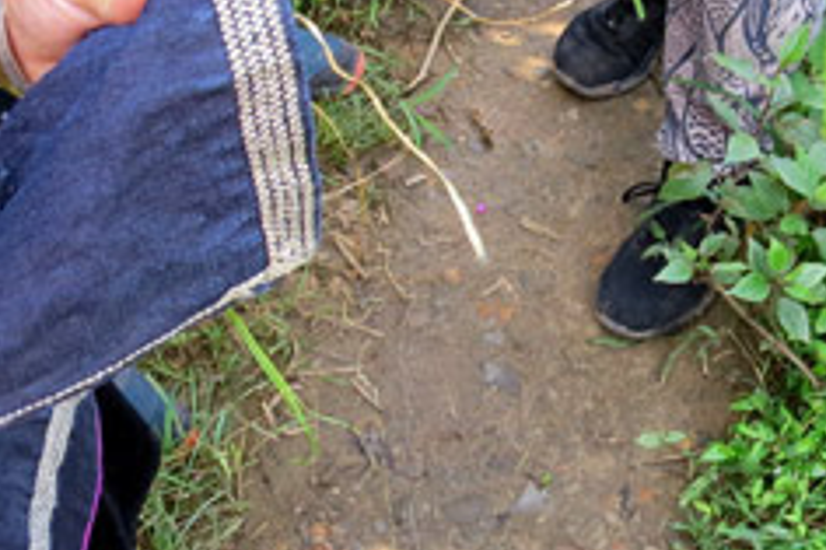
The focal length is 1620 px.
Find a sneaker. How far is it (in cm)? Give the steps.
Pixel: (642, 267)
Opposite edges: (628, 338), (687, 197)
Apparent size = sqrt((687 - 628)^2 + (338 - 197)^2) = 153 px
Physical size: about 15.9 cm
Distance from the camera = focal length * physical size / apparent size = 1620 * 15.9 / 153 = 168.4 cm
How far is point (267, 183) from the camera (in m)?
0.72
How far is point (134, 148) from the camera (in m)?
0.72
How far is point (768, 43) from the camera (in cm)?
148.9
